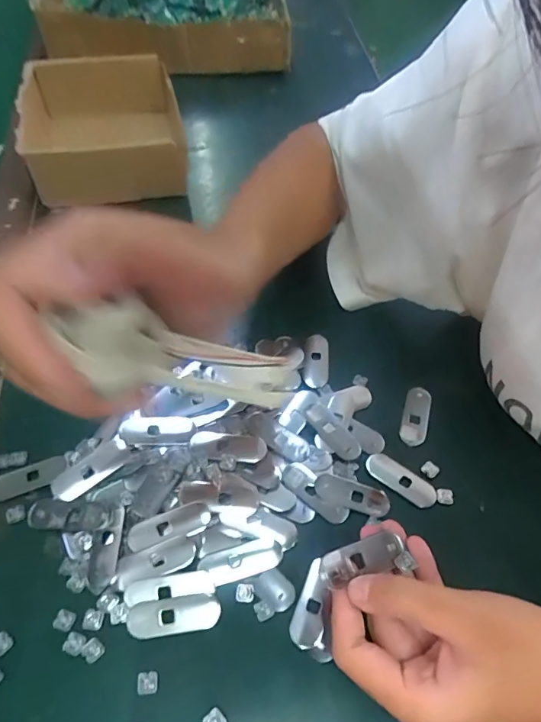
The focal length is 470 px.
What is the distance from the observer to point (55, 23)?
1.937ft

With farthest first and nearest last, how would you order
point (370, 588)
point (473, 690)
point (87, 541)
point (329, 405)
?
point (329, 405)
point (87, 541)
point (370, 588)
point (473, 690)

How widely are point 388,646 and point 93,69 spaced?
58.6cm

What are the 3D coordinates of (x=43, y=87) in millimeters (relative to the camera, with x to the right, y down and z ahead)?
(-227, -268, 530)

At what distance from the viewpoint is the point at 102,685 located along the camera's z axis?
9.07 inches

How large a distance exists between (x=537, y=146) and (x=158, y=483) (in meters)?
0.276

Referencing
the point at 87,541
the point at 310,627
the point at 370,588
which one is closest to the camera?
the point at 370,588

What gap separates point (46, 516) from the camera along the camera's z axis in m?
0.286

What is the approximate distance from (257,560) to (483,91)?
28.8 centimetres

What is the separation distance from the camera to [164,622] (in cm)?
24.9

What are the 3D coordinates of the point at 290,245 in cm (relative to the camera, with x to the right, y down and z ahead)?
(1.5, -7.5, 33.4)

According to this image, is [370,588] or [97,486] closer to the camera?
[370,588]

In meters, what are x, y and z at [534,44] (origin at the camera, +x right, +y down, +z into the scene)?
(0.116, -0.135, 0.221)

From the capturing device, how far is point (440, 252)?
314 millimetres

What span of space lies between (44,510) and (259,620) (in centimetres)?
14.7

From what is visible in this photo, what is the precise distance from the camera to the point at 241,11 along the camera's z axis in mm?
683

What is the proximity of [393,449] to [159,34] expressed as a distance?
55.4cm

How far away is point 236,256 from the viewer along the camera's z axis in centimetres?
20.0

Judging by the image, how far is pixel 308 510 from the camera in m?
0.293

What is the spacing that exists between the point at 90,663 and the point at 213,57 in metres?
0.641

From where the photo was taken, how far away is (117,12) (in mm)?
642

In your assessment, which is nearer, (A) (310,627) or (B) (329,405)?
(A) (310,627)

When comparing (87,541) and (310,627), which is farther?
(87,541)
